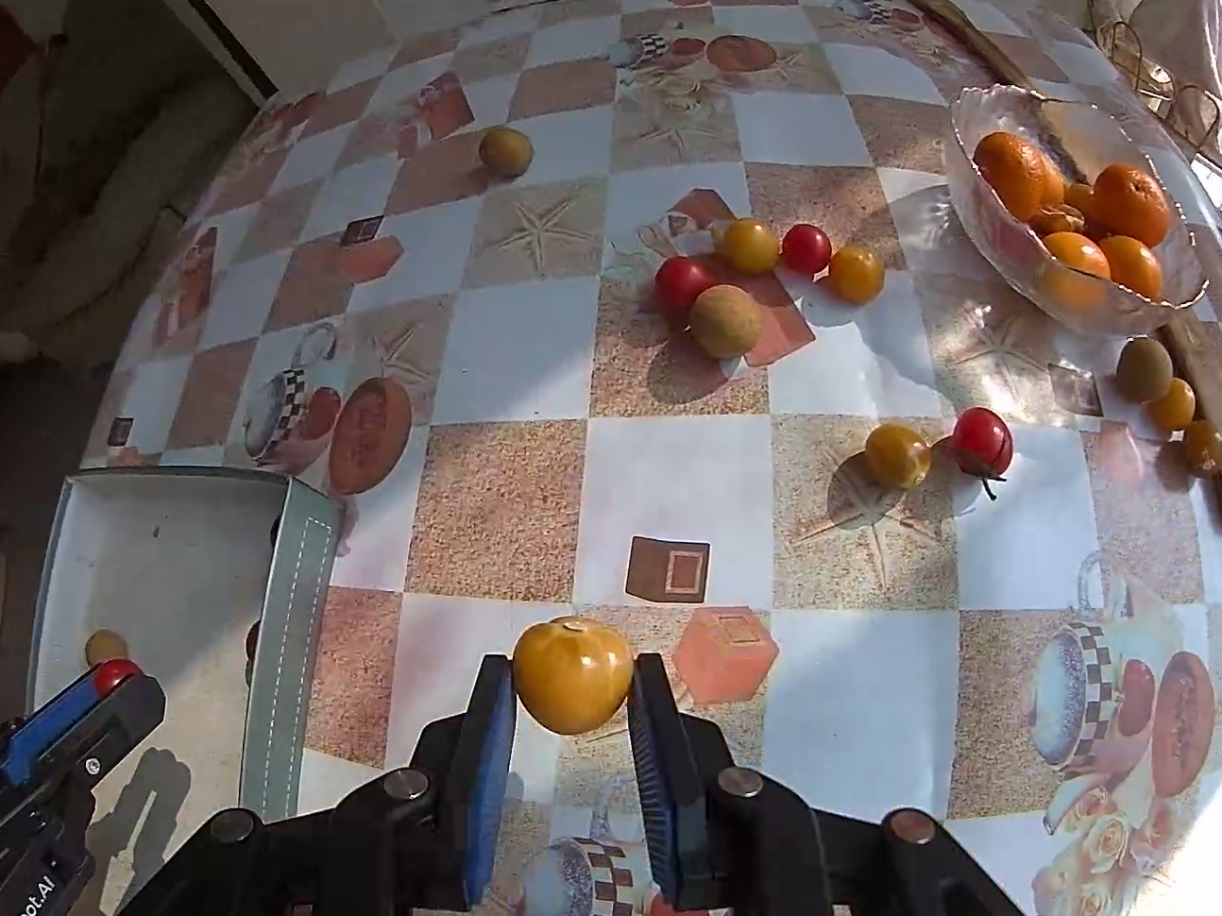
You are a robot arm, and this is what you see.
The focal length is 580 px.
> Which image direction, left or right, takes a centred tool away from the tray seen at (293, 573)?
1) left 2) right
2
> If every pixel's x were replaced by width minus x, which side would the tray seen at (293, 573) land on, right or left?
1) right 2) left
1
